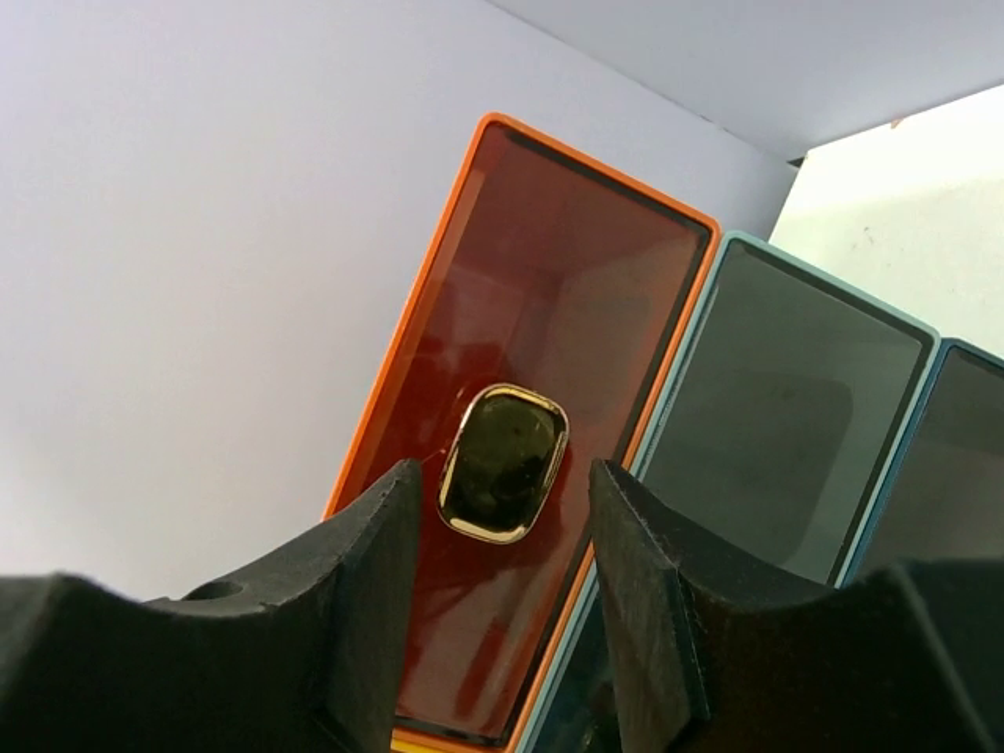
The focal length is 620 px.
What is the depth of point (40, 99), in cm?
43.0
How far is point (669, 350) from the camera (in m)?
0.153
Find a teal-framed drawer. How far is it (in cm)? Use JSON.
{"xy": [785, 408], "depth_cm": 15.4}
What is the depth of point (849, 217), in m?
0.391
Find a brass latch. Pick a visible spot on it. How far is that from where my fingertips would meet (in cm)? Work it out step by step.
Where the fingertips would meet: pixel (501, 477), depth ≈ 14.9 cm
Brass latch: pixel (502, 465), depth ≈ 14.9 cm
Ahead = object depth - fingertip depth = 14.9 - 14.9 = 0.0 cm
Right of the fingertips ≈ 0.0 cm
Down from the fingertips ≈ -0.3 cm
Straight-line distance = sqrt(ahead^2 + right^2 + down^2) = sqrt(0.0^2 + 0.0^2 + (-0.3)^2) = 0.3 cm
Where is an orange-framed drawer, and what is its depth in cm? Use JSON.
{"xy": [549, 298], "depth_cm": 15.1}
